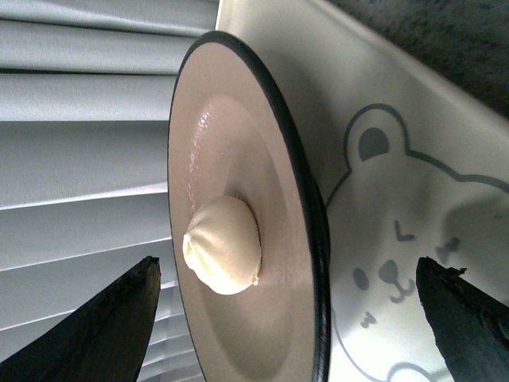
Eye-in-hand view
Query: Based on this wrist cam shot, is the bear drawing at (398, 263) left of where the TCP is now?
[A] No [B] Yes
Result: [A]
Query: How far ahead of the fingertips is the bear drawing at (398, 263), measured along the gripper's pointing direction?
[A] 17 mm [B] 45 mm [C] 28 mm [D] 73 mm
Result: [A]
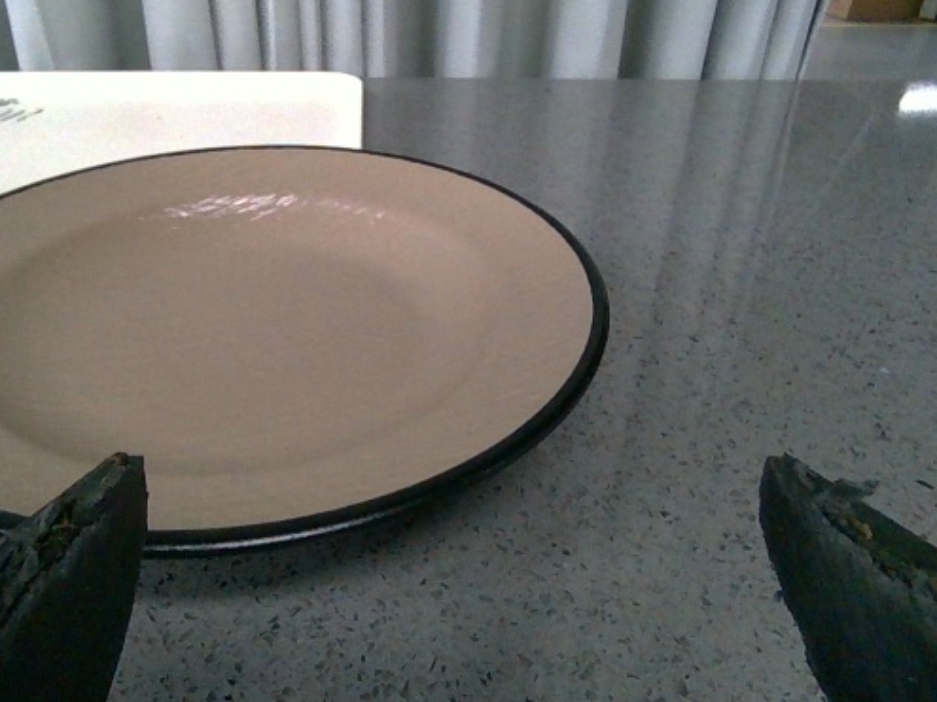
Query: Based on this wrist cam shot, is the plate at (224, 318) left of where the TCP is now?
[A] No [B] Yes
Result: [B]
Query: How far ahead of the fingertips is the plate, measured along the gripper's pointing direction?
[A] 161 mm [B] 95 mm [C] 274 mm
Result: [A]
